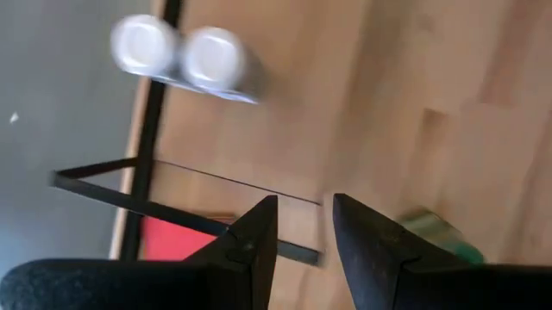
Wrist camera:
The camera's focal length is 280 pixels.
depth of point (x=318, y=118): 0.300m
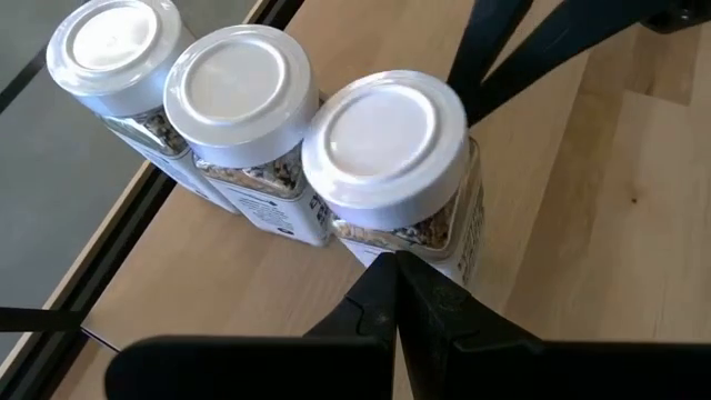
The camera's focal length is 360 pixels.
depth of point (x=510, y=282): 0.225m
